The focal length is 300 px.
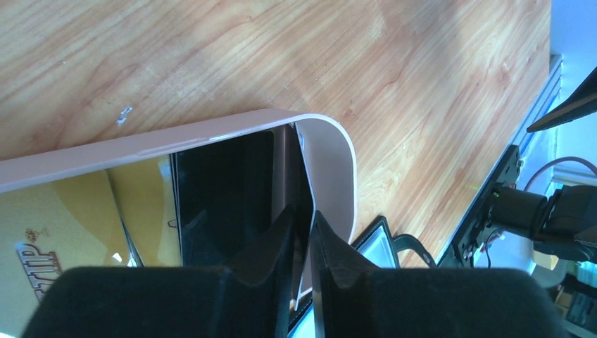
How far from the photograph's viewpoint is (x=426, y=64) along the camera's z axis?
0.27 meters

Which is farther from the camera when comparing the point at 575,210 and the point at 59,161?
the point at 575,210

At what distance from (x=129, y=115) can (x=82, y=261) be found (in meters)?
0.06

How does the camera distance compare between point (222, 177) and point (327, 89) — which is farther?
point (327, 89)

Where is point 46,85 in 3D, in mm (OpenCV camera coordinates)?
(-98, -33, 114)

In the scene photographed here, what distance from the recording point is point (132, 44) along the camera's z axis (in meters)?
0.13

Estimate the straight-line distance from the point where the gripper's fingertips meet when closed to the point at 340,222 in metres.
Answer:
0.05

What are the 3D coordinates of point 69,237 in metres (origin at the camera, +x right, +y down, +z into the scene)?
(-0.091, 0.025, 0.117)

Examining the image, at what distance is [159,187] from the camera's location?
0.14m

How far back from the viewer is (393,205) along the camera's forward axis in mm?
293

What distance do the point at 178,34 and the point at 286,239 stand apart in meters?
0.11

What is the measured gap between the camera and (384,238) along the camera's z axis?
0.28 meters

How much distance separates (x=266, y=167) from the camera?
17.5 centimetres

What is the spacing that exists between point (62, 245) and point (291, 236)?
89 mm

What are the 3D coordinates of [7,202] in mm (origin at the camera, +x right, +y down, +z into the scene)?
(-101, 10, 103)

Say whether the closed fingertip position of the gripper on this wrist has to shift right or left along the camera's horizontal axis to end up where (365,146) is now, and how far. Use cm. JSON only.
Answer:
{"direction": "right", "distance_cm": 4.9}

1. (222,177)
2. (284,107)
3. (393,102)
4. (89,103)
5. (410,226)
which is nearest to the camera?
(89,103)

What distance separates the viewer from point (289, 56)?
7.06 inches

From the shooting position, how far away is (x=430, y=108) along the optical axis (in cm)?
29.2

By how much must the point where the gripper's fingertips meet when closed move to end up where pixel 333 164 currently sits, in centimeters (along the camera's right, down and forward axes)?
(1.8, -2.3, 3.0)

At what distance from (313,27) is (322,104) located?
48 millimetres

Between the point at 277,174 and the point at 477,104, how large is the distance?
29.7 centimetres

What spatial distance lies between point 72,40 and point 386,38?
0.20 metres

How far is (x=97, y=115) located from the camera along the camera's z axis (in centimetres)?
12.7

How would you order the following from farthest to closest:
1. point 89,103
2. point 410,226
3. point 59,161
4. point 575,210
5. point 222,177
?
point 575,210
point 410,226
point 222,177
point 89,103
point 59,161

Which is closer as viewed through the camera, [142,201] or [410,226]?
[142,201]

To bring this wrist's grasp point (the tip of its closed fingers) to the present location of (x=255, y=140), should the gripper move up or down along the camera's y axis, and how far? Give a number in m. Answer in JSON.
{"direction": "up", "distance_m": 0.036}
